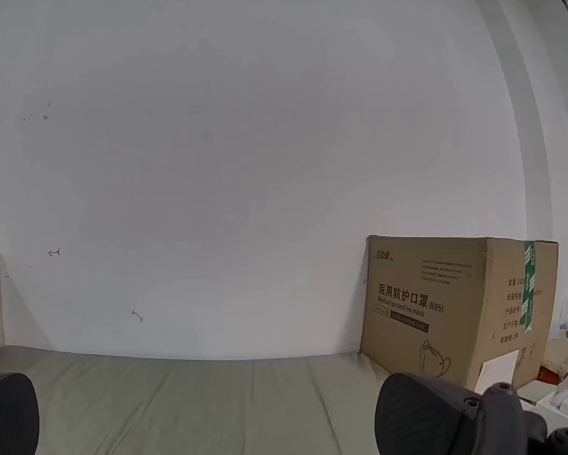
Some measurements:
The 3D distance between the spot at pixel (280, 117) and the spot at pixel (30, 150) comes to 102.1 centimeters.
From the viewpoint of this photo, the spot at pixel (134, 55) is 100.8 centimeters away.
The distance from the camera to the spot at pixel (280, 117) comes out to 118.3 centimeters.
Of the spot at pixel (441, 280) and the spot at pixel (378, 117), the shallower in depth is the spot at pixel (441, 280).
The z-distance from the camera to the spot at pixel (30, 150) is 86.5 centimeters.
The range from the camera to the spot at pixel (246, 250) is 112.3 centimeters.
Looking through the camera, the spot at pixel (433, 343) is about 86.0 centimeters away.
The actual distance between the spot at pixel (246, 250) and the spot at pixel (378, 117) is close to 85.1 centimeters.
